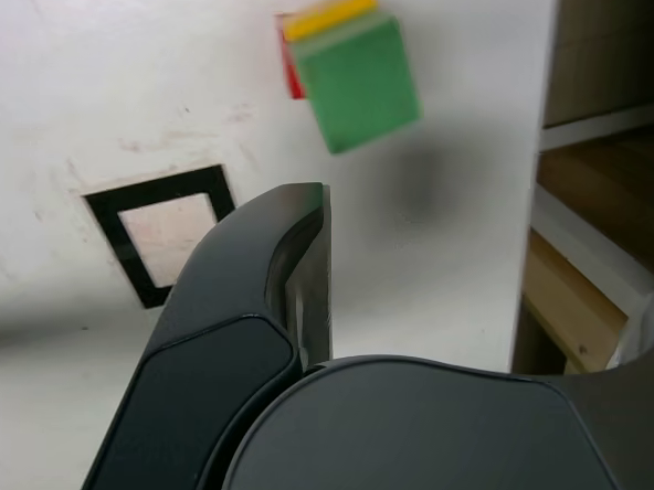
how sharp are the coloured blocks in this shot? Blurry, soft edges
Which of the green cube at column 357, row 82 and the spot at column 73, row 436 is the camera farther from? the spot at column 73, row 436
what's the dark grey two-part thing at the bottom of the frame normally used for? It's a gripper, used for grasping and moving objects.
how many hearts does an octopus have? Three
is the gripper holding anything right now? No, nothing visible in it
